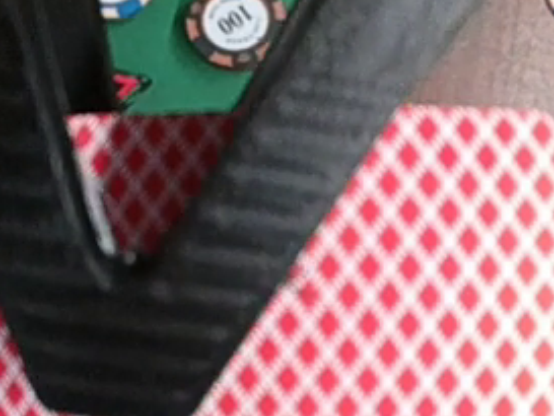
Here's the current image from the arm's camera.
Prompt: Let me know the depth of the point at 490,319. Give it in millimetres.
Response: about 62 millimetres

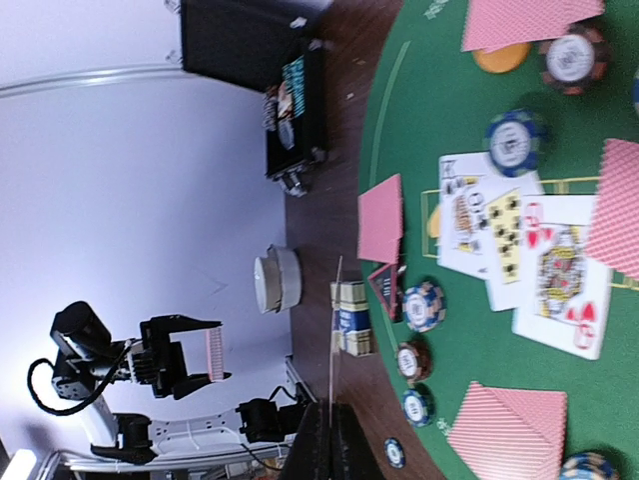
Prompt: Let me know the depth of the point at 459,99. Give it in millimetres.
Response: about 227 millimetres

